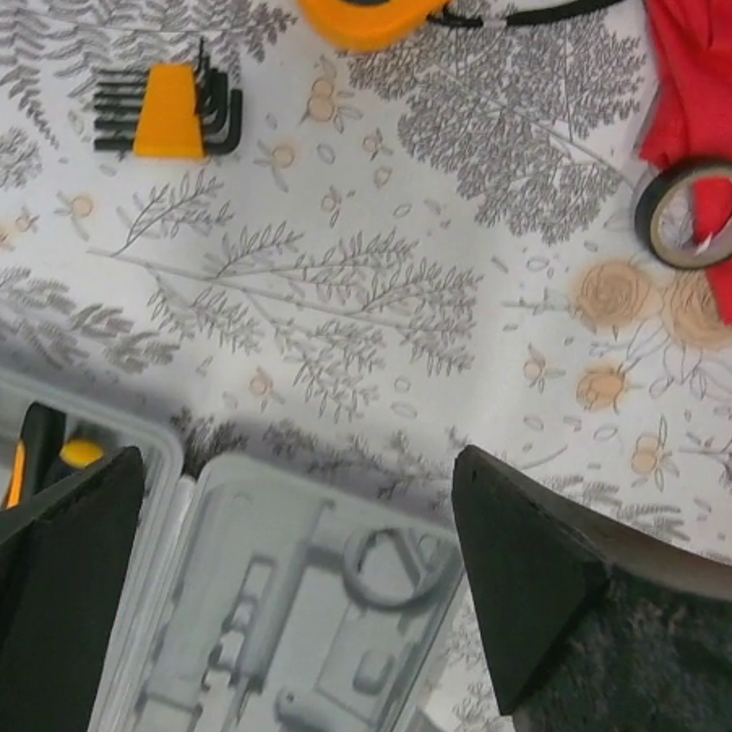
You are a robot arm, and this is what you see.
Panning which way, right or left, would carry the black tape roll out of view before it ever reaches the centre? Return JSON.

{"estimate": "left"}

On which side should I place a label so it stays clear of the black tape roll, right or left? Return JSON.

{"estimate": "left"}

